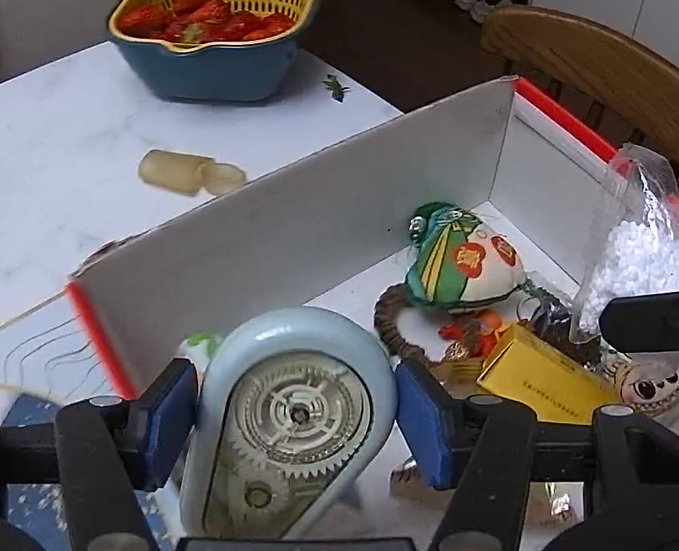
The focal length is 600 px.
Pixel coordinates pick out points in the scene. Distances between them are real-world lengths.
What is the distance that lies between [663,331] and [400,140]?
20.0cm

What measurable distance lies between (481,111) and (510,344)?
0.143 meters

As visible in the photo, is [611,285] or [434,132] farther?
[434,132]

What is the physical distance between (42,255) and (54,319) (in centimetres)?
5.9

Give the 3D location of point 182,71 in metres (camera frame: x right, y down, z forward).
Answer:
(-0.122, -0.159, 0.442)

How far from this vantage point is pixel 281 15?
0.533 m

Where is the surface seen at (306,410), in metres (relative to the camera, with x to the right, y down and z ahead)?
(-0.008, 0.033, 0.145)

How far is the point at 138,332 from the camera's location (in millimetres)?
294

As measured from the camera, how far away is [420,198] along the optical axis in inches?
14.71

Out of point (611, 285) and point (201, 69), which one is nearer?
point (611, 285)

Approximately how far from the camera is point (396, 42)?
1964 mm

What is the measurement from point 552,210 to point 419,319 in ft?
0.372

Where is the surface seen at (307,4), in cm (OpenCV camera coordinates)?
(-2.4, -22.4, 46.2)

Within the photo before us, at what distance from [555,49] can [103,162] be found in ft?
1.539

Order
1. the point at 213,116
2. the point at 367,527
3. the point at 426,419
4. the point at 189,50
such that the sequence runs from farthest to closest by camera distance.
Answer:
the point at 213,116 → the point at 189,50 → the point at 367,527 → the point at 426,419

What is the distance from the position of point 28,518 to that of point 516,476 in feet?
0.966

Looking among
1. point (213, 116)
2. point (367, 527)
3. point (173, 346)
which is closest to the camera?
point (367, 527)

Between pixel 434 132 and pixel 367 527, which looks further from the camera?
pixel 434 132

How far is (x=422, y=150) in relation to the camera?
1.123ft

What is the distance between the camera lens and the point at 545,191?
0.371 metres

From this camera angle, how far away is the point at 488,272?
0.325m

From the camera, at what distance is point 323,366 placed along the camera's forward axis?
0.144 m

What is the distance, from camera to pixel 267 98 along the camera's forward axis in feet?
1.644
